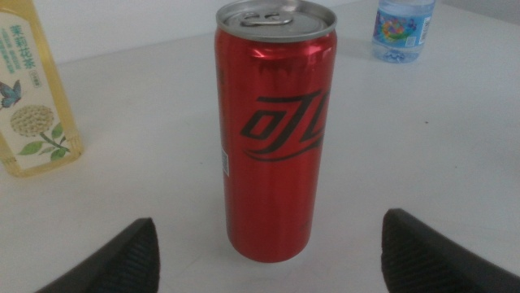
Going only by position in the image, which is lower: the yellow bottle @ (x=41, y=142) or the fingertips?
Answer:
the fingertips
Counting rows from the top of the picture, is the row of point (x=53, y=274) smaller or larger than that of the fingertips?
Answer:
larger
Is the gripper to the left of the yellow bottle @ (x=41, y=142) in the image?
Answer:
no
